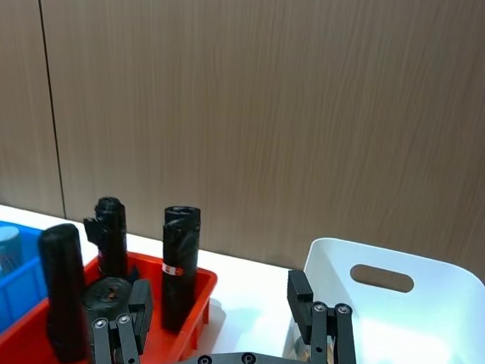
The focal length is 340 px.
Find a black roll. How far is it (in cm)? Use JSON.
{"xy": [182, 220], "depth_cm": 40.2}
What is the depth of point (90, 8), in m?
0.562
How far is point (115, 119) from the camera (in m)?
0.615
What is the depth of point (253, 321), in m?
0.474
